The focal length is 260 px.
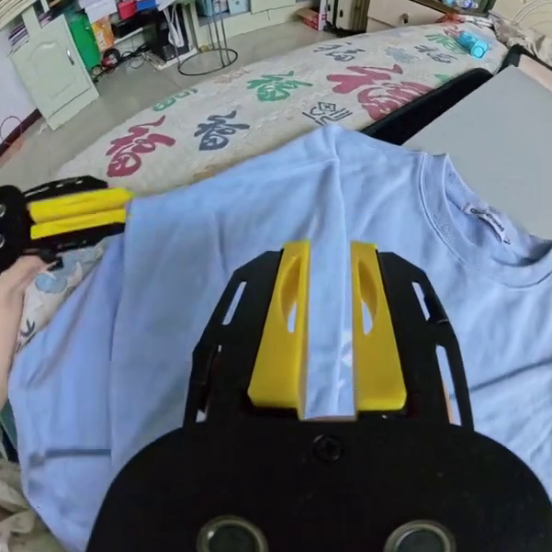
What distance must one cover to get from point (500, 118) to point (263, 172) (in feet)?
1.555

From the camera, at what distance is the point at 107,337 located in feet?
0.753

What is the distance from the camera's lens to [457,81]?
364 millimetres

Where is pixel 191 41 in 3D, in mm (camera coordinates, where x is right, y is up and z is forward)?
(-665, 1520, 1286)

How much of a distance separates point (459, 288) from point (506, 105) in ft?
1.658

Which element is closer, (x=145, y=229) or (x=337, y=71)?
(x=145, y=229)

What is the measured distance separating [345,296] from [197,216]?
16.6 centimetres

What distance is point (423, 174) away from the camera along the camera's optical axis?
0.834ft

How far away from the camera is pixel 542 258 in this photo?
19.5cm

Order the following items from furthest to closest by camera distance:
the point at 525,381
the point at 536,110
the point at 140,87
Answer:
the point at 140,87 → the point at 536,110 → the point at 525,381

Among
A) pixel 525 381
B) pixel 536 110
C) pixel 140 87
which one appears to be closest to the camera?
pixel 525 381

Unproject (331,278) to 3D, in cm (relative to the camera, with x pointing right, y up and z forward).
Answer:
(4.9, -0.3, 22.9)

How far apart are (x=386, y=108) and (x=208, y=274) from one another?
14.71 inches

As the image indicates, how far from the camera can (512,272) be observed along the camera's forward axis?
0.660 feet

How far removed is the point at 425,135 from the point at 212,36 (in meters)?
1.952

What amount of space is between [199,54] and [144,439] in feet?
6.708

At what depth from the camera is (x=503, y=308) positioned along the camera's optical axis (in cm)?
19.3

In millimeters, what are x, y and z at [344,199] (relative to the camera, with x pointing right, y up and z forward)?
(70, 79, 256)

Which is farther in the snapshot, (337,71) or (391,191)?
(337,71)

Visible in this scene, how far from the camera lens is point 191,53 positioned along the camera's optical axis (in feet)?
4.435

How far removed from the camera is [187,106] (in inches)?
15.16

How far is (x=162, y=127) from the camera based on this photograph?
367mm
